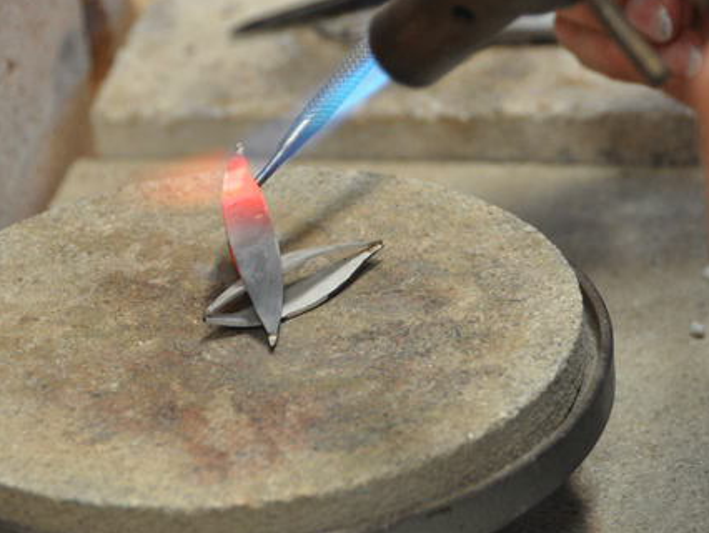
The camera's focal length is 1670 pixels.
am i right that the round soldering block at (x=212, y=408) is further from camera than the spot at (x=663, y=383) No
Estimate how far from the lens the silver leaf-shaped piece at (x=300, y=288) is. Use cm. 42.8 cm
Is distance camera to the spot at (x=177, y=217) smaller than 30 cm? No
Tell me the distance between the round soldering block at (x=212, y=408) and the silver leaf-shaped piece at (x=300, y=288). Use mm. 53 mm
